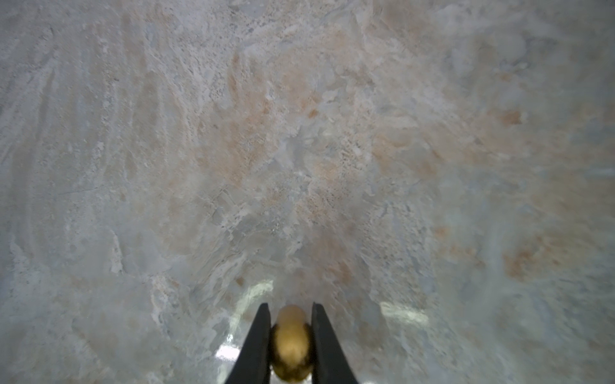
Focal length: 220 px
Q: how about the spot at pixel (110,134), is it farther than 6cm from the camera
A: Yes
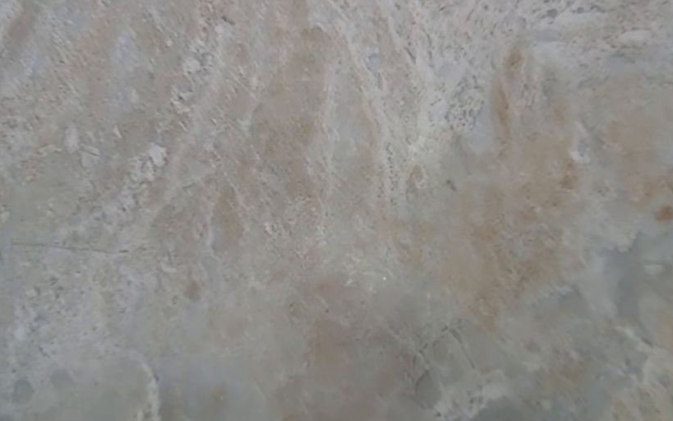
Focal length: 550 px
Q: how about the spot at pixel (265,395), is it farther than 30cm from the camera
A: No
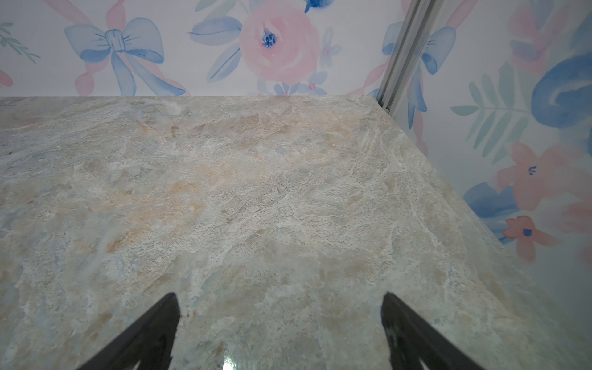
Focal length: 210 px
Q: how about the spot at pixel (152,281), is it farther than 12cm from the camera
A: Yes
